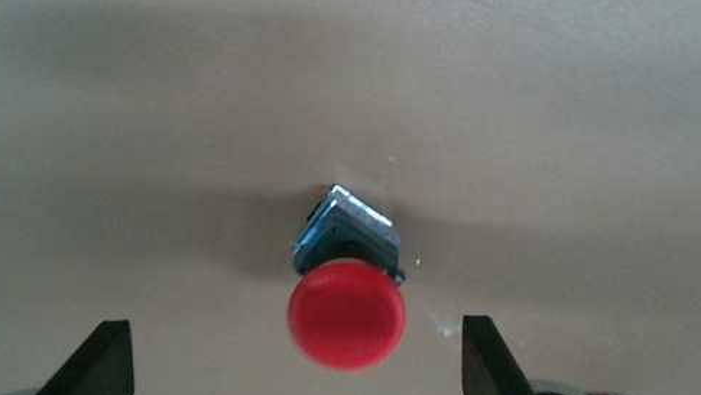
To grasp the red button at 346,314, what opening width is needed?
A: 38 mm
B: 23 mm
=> A: 38 mm
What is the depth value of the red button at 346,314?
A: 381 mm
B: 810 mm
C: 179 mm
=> C: 179 mm
